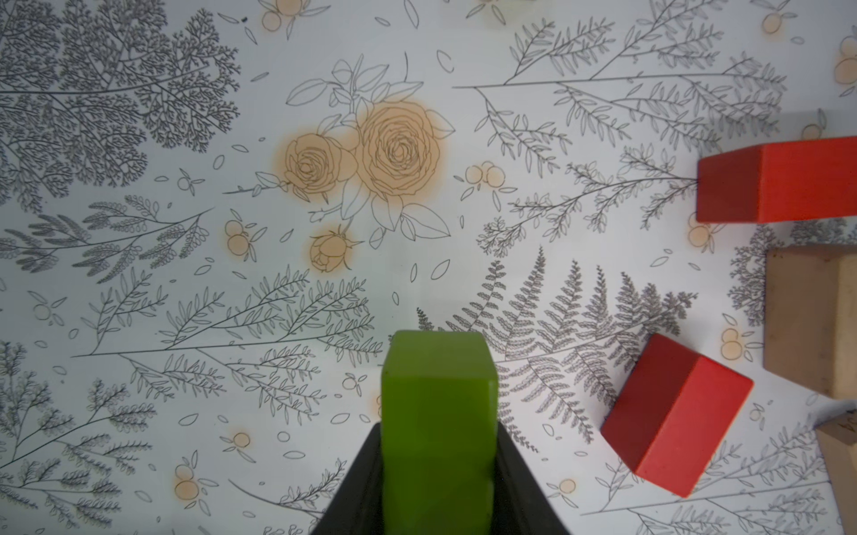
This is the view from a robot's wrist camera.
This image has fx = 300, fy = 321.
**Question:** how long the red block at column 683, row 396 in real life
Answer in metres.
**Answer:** 0.057 m

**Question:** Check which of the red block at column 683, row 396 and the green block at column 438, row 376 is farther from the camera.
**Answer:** the red block

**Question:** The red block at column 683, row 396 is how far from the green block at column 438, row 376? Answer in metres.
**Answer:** 0.124 m

